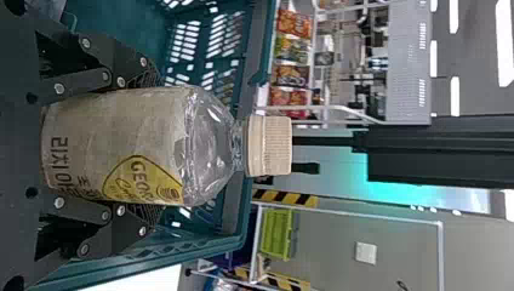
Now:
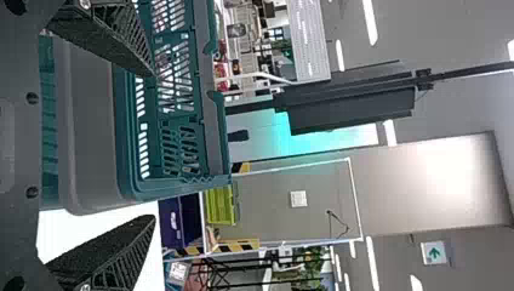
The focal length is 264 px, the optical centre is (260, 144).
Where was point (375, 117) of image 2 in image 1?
[486, 182]
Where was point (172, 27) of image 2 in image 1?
[224, 52]
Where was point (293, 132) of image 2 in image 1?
[370, 178]
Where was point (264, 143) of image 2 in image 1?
[338, 180]
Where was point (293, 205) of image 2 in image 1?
[358, 258]
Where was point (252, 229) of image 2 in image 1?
[305, 271]
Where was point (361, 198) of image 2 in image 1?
[451, 278]
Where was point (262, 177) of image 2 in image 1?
[328, 217]
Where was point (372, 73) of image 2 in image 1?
[492, 126]
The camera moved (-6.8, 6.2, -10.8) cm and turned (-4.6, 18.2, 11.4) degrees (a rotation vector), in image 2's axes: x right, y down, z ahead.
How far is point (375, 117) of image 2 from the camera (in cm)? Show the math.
In image 1: (486, 182)
Lens distortion: small
With the camera's turn undone = (486, 182) rotated by (4.6, -18.2, -11.4) degrees = (369, 126)
Parallax in y = 126 − 117 = 9 px, too small to triangulate
Depth ≈ 150.1 cm
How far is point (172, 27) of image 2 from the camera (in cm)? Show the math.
In image 1: (224, 52)
Lens distortion: small
With the camera's turn undone = (224, 52) rotated by (4.6, -18.2, -11.4) degrees = (105, 35)
Parallax in x = 105 − 172 = -67 px
Pixels from centre = 105 − 260 = -155 px
Depth = (focal length × move right − pixels from centre × move ahead) ÷ parallax = (264 × (-6.8) − (-155) × (-10.8)) ÷ (-67) = (-1795.2 − 1674) ÷ (-67) = -3469.2 ÷ (-67) = 51.8 cm
